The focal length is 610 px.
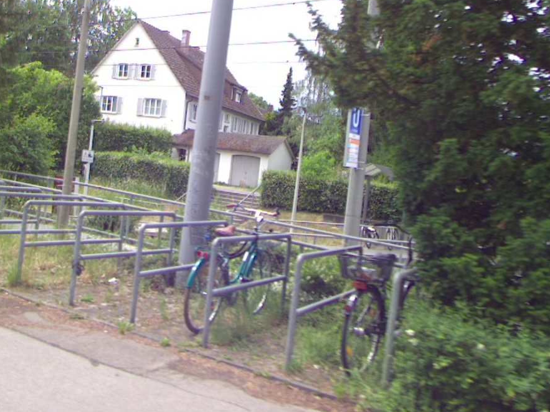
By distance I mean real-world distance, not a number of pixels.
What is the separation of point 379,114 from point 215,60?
2.33 m

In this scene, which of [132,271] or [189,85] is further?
[189,85]

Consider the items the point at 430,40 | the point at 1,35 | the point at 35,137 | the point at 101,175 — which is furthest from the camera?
the point at 101,175

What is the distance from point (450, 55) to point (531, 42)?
0.58 meters

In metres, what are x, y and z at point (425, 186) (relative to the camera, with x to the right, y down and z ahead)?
(1.15, -0.16, 5.06)

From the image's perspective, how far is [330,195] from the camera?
26.4m

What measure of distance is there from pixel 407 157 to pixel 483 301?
1432 mm

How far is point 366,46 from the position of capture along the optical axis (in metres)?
4.82

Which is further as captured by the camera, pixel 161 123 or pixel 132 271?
pixel 161 123

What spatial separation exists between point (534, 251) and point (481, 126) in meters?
1.02

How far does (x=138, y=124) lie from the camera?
159 ft

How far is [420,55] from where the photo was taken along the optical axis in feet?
20.6

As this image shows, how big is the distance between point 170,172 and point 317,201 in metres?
7.56

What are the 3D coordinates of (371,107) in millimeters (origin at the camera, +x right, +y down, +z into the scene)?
(760, -776, 5149)

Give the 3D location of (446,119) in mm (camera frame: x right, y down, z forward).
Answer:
(1330, -666, 5093)

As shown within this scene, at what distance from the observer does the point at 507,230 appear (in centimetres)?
482

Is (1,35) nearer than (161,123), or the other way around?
(1,35)

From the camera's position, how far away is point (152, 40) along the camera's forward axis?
47.8 meters

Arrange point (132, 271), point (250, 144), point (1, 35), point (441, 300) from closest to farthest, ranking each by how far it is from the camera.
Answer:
point (441, 300) < point (132, 271) < point (1, 35) < point (250, 144)

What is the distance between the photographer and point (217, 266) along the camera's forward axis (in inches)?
201

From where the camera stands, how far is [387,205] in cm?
2559

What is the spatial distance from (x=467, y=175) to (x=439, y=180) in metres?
0.20

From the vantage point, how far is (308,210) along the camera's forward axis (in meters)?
27.0
